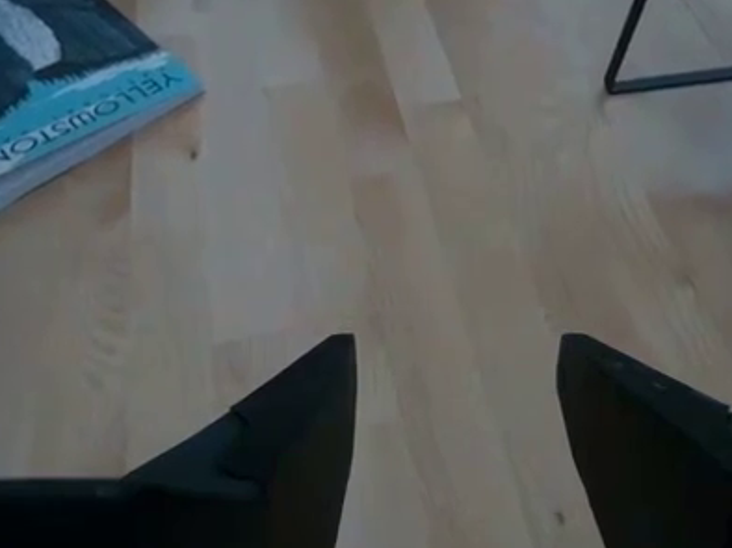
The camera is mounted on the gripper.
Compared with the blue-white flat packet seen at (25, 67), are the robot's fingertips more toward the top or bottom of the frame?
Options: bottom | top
bottom
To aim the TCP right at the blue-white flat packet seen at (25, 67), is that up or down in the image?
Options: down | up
up
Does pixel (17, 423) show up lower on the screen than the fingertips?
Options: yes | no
yes
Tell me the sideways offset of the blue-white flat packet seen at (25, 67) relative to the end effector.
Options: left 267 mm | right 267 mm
left 267 mm
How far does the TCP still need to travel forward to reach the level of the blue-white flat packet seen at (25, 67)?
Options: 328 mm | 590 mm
328 mm
